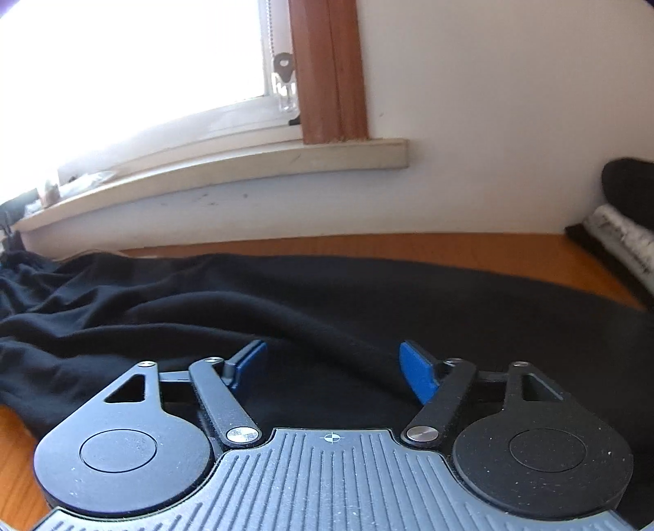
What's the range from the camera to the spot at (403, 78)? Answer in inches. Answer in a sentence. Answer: The depth is 11.4 inches.
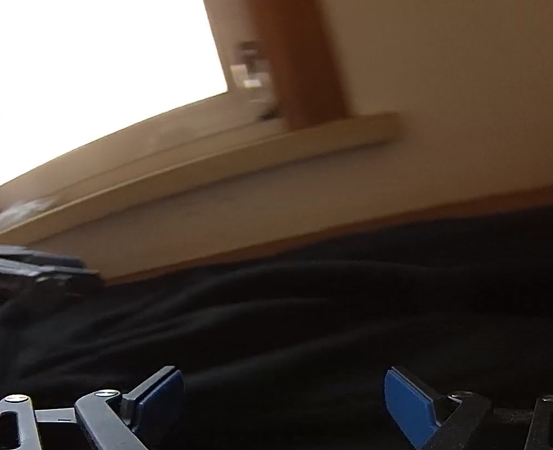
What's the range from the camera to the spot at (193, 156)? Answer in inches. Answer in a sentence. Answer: The depth is 22.9 inches.
